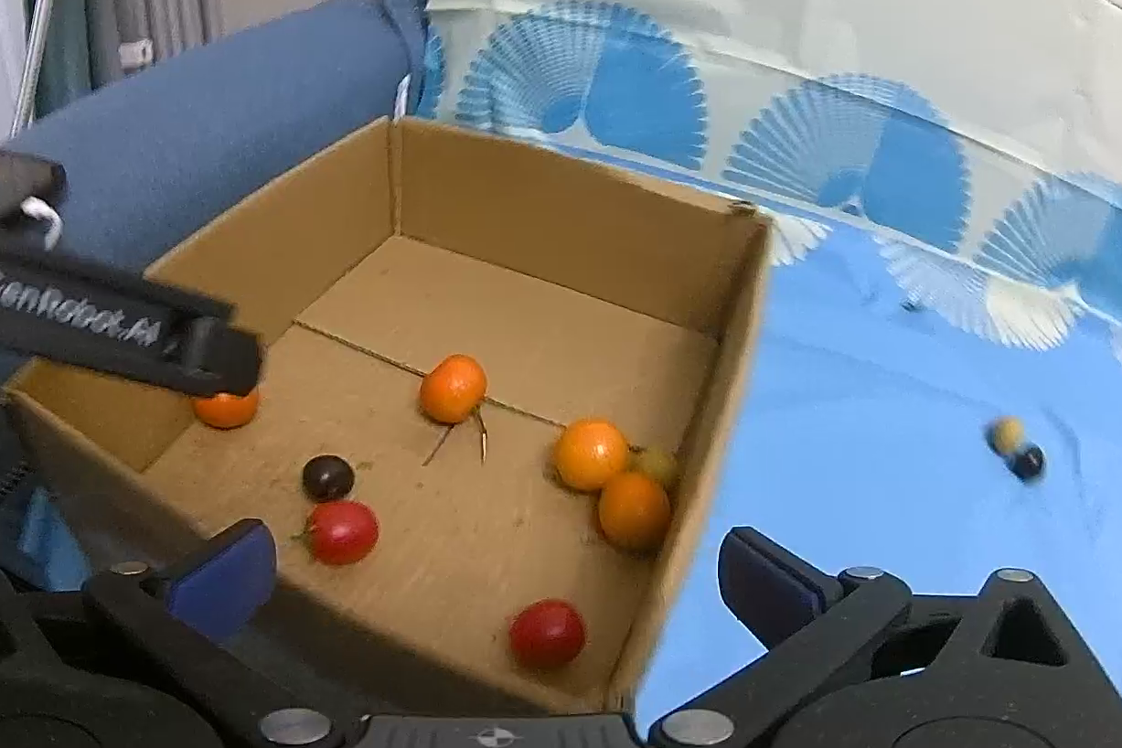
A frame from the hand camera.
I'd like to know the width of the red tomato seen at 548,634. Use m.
0.032 m.

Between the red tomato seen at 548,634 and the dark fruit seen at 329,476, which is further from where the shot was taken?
The dark fruit.

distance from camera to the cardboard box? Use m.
0.490 m.

